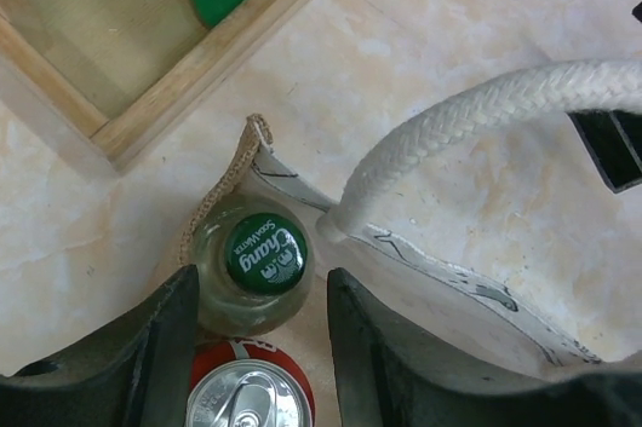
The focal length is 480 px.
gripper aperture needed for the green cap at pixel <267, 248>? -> 26 mm
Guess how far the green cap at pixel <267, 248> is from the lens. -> 147 mm
